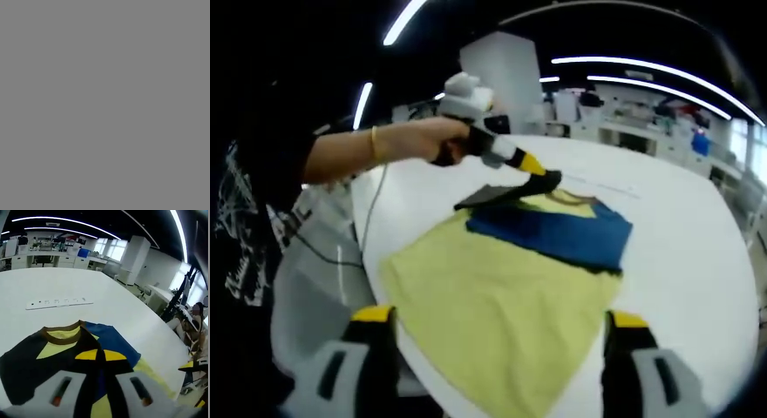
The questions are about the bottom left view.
Between the garment at [82, 358] and point [118, 287], the greater distance from the camera belongs to point [118, 287].
Between point [131, 340] and point [171, 268], the greater distance from the camera belongs to point [171, 268].
Between point [146, 303] and point [137, 266], the greater distance from the camera belongs to point [137, 266].
